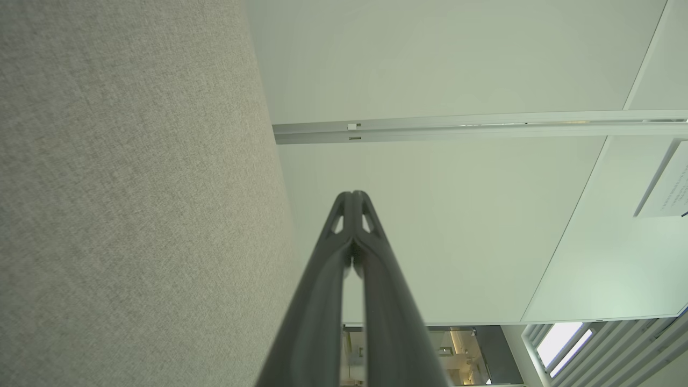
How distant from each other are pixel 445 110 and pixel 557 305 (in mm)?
1046

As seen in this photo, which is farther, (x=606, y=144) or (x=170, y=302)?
(x=606, y=144)

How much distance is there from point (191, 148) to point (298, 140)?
0.566 m

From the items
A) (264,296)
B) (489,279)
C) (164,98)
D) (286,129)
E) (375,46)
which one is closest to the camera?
(164,98)

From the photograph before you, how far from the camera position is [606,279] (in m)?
1.000

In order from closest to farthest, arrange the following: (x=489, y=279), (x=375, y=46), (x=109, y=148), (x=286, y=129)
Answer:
(x=109, y=148)
(x=375, y=46)
(x=286, y=129)
(x=489, y=279)

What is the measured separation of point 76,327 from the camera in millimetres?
126

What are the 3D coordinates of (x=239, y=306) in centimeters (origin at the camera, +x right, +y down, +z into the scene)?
(-11.5, 13.4, 28.0)

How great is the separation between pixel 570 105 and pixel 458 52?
0.339 m

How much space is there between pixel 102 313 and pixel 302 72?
641 millimetres

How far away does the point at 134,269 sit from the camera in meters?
0.159

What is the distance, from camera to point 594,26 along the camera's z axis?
22.44 inches

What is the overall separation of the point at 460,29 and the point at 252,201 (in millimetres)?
603

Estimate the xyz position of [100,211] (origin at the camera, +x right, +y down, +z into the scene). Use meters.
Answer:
(-0.136, 0.016, 0.140)

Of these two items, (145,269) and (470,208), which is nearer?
(145,269)

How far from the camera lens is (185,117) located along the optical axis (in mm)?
205

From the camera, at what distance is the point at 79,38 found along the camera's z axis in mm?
127

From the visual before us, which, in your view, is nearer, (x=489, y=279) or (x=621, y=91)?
(x=621, y=91)

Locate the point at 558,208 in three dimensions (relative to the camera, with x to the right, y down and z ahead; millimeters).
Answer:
(704, 84, 847)

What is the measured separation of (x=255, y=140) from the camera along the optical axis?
33.7 centimetres

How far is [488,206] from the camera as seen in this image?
85.4cm

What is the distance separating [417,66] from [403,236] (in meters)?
0.567

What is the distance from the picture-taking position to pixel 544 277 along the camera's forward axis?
1015 millimetres
